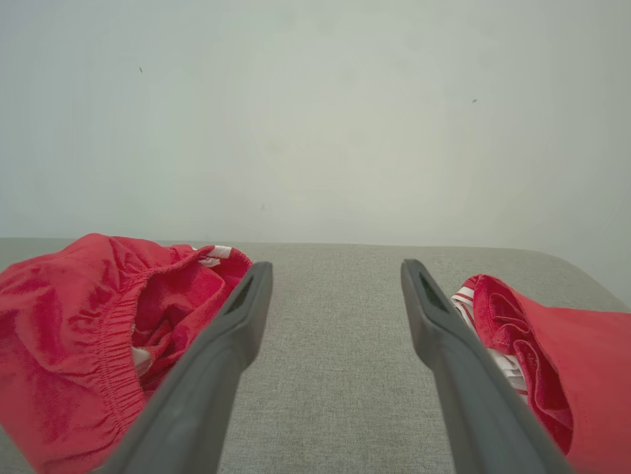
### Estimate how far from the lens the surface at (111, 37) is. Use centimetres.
57.5 centimetres.

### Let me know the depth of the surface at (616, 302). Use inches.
13.5 inches.

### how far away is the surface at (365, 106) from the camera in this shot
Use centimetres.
56.9 centimetres.

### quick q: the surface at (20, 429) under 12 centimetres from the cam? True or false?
False.

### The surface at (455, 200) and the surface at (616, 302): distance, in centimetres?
31.8 centimetres.

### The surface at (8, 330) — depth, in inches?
7.5 inches.

